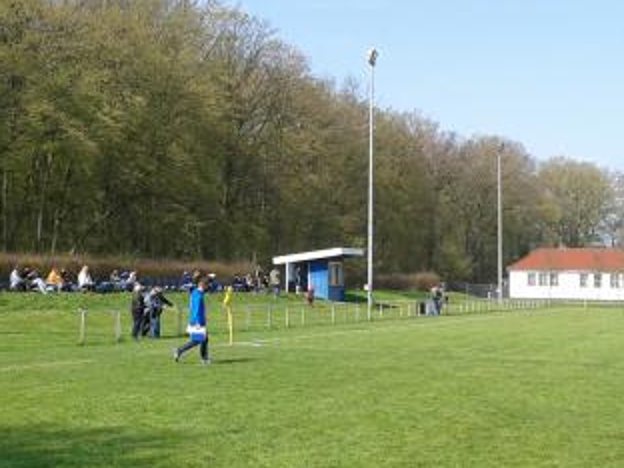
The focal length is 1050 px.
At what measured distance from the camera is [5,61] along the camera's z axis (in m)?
52.5

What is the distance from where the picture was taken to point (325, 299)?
198 ft

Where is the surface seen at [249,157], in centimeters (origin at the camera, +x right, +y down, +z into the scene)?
(-464, -565, 7715)

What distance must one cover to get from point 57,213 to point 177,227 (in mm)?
10371

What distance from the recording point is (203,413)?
13445 mm

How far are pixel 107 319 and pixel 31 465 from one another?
1115 inches

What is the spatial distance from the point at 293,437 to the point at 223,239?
216 ft

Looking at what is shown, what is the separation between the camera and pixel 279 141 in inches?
3087

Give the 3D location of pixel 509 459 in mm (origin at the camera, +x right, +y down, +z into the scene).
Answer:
(2033, 2331, 10994)

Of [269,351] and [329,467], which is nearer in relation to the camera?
[329,467]

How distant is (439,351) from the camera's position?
26748mm

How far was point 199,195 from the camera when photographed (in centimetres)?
6942

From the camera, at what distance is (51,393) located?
1510 centimetres

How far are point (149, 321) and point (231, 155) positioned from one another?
46.2m

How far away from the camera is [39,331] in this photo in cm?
3100

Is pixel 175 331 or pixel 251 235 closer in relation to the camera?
pixel 175 331

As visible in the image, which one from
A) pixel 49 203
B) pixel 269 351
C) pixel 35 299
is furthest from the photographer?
pixel 49 203

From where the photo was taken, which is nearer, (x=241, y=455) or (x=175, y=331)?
(x=241, y=455)

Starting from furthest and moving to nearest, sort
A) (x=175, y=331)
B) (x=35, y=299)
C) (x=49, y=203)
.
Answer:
1. (x=49, y=203)
2. (x=35, y=299)
3. (x=175, y=331)

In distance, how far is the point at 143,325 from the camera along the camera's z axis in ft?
98.5

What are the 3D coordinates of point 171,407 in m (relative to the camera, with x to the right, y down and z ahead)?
(-1.89, 2.32, 13.97)

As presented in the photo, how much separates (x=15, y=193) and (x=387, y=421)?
50321 mm

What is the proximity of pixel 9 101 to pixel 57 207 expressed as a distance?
33.3 feet
